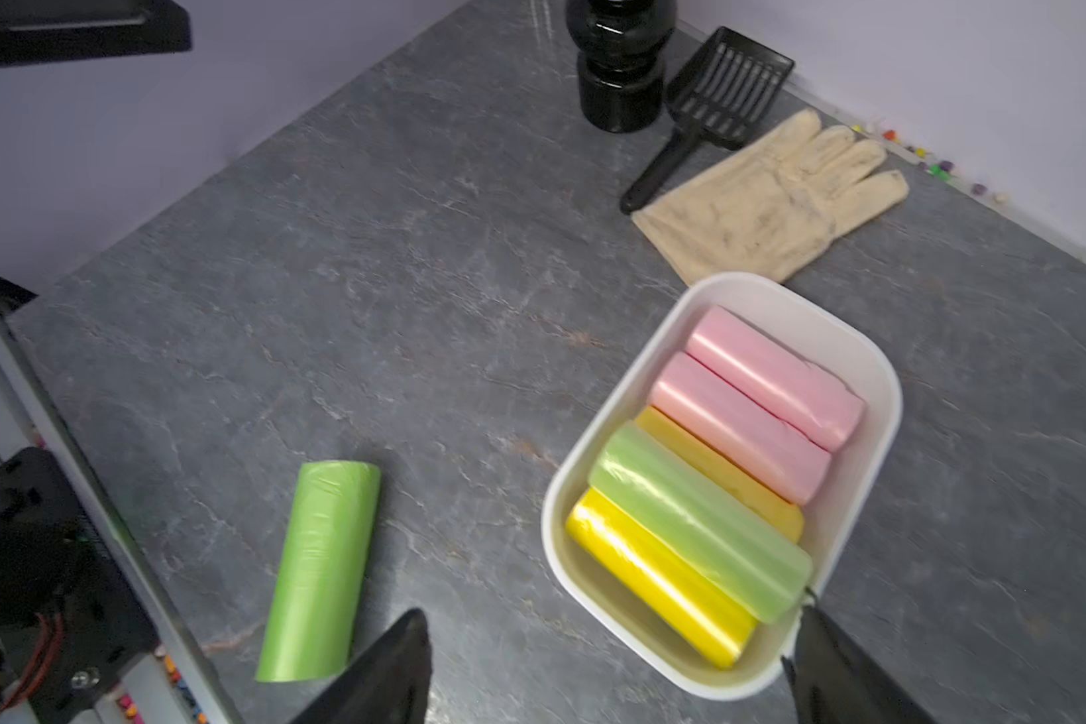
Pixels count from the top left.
The horizontal direction the pink roll at (691, 393) must move in the image to reach the green roll at (337, 487) is left.
In image terms, the vertical direction the green roll at (337, 487) must move to reach the yellow roll at (713, 622) is down.
The way the yellow roll at (713, 622) must go, vertically in the frame, to land at the pink roll at (691, 393) is up.
Since the yellow roll at (713, 622) won't move, the green roll at (337, 487) must go to the right in the image to meet it.
